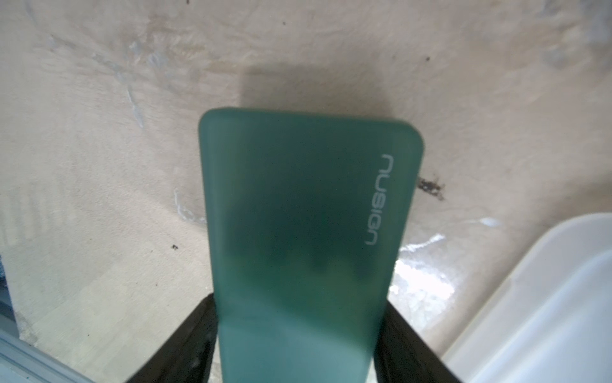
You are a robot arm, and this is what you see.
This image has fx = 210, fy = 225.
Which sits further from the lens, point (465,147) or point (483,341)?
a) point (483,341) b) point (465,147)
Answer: a
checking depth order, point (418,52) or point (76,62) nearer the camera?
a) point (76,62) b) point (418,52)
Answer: b
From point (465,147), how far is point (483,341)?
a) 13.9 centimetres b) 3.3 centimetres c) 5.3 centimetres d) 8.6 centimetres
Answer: d
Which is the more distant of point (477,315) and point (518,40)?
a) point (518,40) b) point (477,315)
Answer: b
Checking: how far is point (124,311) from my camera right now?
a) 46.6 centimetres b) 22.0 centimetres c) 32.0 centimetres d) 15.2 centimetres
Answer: d
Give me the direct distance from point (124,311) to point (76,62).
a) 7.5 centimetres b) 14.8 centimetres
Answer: b
